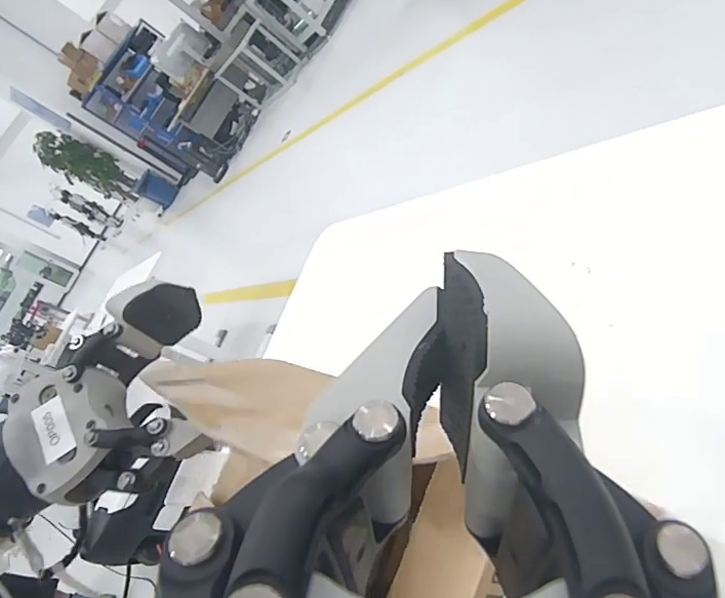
<question>does pixel (298, 333) sit further than 1200 millimeters away from the lens</question>
<answer>no</answer>
<question>Taking depth into account, what's the distance between pixel (607, 146) and pixel (627, 241)? (in millimeters)</question>
<answer>131</answer>
<question>Seen from the camera, which is farther off, pixel (7, 0) or pixel (627, 241)?</question>
<answer>pixel (7, 0)</answer>
